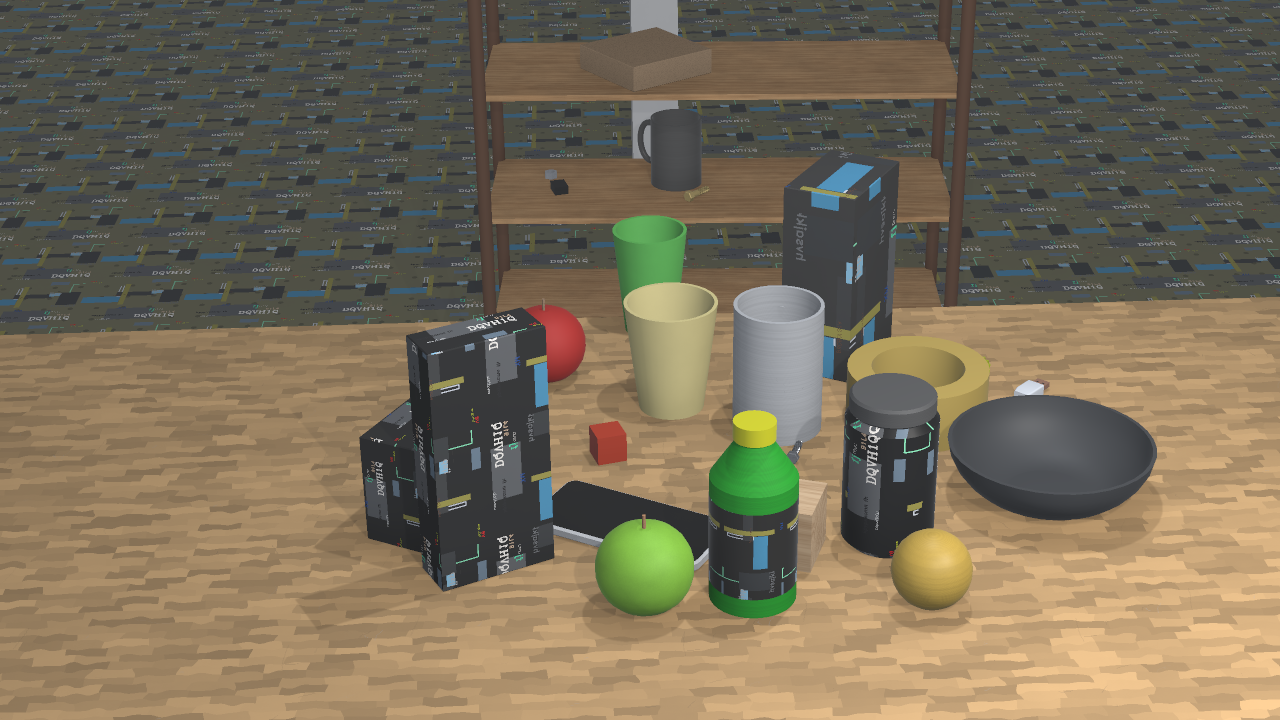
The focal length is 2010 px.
| depth order the USB stick at 1032,387 vs the ball at 931,569 - farther | the USB stick |
| the bottle at 753,522/the cube at 608,443 closer to camera | the bottle |
| the spot at pixel 77,144 camera range | 16ft |
| measured distance the USB stick at 1032,387 to the spot at pixel 598,1 | 14ft |
| point-to-point distance the ball at 931,569–the cube at 608,443 | 1ft |
| the spot at pixel 598,1 farther than the spot at pixel 1066,439 by | 14ft |
